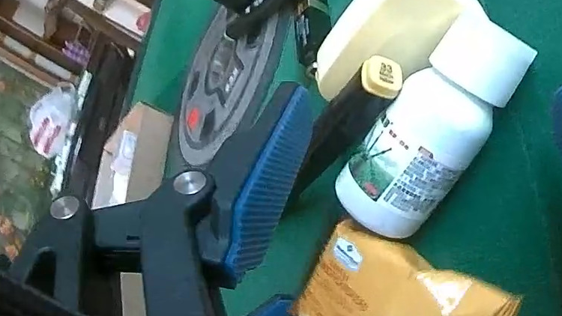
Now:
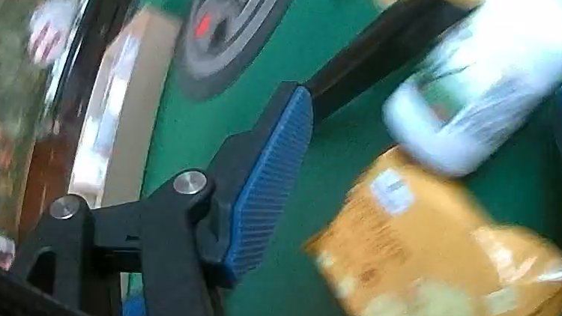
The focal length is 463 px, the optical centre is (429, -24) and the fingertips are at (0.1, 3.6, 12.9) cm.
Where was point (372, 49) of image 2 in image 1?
[325, 135]
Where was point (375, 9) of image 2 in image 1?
[324, 101]
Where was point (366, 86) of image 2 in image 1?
[323, 168]
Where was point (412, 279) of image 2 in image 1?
out of view
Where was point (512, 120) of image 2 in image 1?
[431, 191]
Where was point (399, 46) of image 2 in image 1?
[343, 133]
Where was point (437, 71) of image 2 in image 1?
[370, 152]
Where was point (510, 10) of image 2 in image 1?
[418, 102]
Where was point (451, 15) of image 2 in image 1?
[379, 105]
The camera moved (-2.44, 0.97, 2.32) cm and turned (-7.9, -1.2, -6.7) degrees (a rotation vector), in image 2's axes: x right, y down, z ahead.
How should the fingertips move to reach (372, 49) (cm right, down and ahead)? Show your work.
In image 1: (325, 135)
Lens distortion: too large to triangulate
Depth by eye ≈ 13.9 cm
Right of the camera = (x - centre x) · depth / focal length = (372 - 429) · 13.9 / 463 = -1.7 cm
Down from the camera = (y - centre y) · depth / focal length = (49 - (-24)) · 13.9 / 463 = 2.2 cm
From the fingertips = (right, down, depth) - fingertips = (-1.7, 2.2, 13.9) - (0.1, 3.6, 12.9) = (-1.8, -1.4, 1.0) cm
Between the fingers? maybe
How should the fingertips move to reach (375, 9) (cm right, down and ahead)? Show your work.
In image 1: (324, 101)
Lens distortion: too large to triangulate
Depth by eye ≈ 21.1 cm
Right of the camera = (x - centre x) · depth / focal length = (375 - 429) · 21.1 / 463 = -2.5 cm
Down from the camera = (y - centre y) · depth / focal length = (9 - (-24)) · 21.1 / 463 = 1.5 cm
From the fingertips = (right, down, depth) - fingertips = (-2.5, 1.5, 21.1) - (0.1, 3.6, 12.9) = (-2.6, -2.1, 8.2) cm
Between the fingers? no
